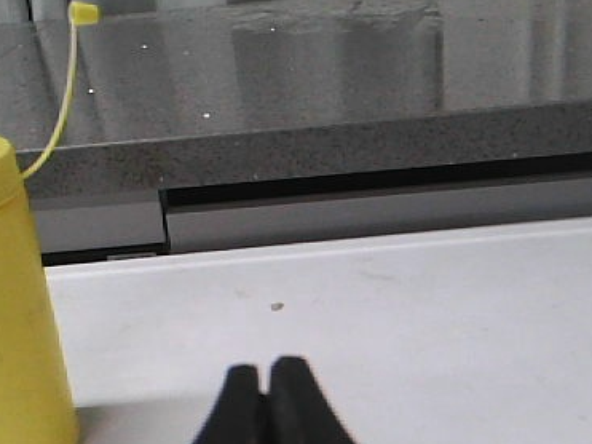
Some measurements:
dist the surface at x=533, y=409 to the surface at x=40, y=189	0.370 meters
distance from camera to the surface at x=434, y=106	0.583 meters
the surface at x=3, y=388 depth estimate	0.363 meters
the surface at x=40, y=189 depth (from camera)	0.575 meters
